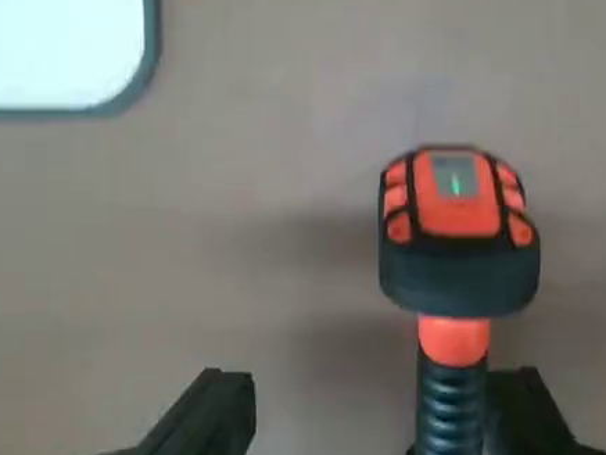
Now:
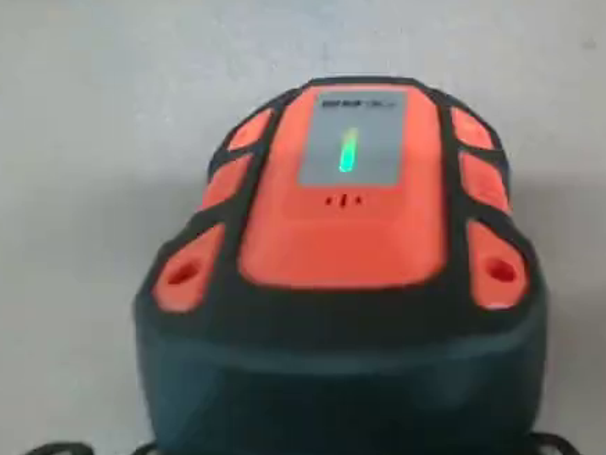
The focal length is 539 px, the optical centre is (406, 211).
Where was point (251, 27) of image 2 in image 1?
[371, 112]
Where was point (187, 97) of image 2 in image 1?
[333, 153]
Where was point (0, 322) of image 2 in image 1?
[217, 285]
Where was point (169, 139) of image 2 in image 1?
[321, 177]
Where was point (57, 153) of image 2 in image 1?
[256, 185]
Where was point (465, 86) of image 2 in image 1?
[497, 147]
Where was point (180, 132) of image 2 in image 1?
[328, 173]
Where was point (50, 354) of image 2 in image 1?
[245, 305]
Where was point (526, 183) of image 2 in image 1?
[534, 206]
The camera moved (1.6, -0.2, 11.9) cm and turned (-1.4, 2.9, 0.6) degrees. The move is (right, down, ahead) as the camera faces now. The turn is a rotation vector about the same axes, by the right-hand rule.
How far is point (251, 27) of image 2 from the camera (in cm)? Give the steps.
Match in image 1: (371, 112)
Lens distortion: small
Corrected for the turn = (371, 112) rotated by (1.4, -2.9, -0.6) degrees = (342, 98)
Disparity in x = 342 - 251 = 91 px
Pixels from centre = 342 - 406 = -64 px
Depth = (focal length · move right - pixels from centre · move ahead) / disparity = (539 · 1.6 - (-64) · 11.9) / 91 = (862.4 - (-761.6)) / 91 = 1624 / 91 = 17.8 cm
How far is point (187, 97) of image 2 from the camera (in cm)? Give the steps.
Match in image 1: (333, 153)
Lens distortion: small
Corrected for the turn = (333, 153) rotated by (1.4, -2.9, -0.6) degrees = (304, 140)
Disparity in x = 304 - 187 = 117 px
Pixels from centre = 304 - 406 = -102 px
Depth = (focal length · move right - pixels from centre · move ahead) / disparity = (539 · 1.6 - (-102) · 11.9) / 117 = (862.4 - (-1213.8)) / 117 = 2076.2 / 117 = 17.7 cm
